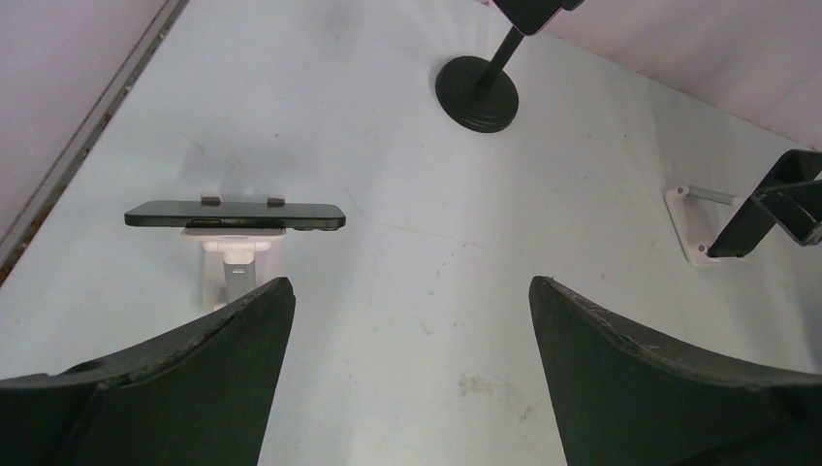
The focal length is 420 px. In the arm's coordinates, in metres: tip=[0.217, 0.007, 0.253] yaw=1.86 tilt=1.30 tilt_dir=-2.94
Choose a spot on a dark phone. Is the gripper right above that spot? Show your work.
Dark phone: at (183, 214)
Spot straight below the gripper: (331, 361)
Error right in the image ~ -0.116 m
Error up in the image ~ 0.083 m
Image right, in the arm's axes = (cos(yaw), sin(yaw)) = (cos(1.86), sin(1.86)) = (-0.285, 0.958)
Image up, in the arm's axes = (-sin(yaw), cos(yaw)) = (-0.958, -0.285)
Move = error right * image right + error up * image up = -0.116 * (-0.285, 0.958) + 0.083 * (-0.958, -0.285) = (-0.046, -0.135) m
Goal = tip + move = (0.217, 0.007) + (-0.046, -0.135) = (0.171, -0.128) m
Distance to move = sqrt((-0.046)**2 + (-0.135)**2) = 0.143 m
Lined up (within 0.02 m)? 0.143 >= 0.02, so no
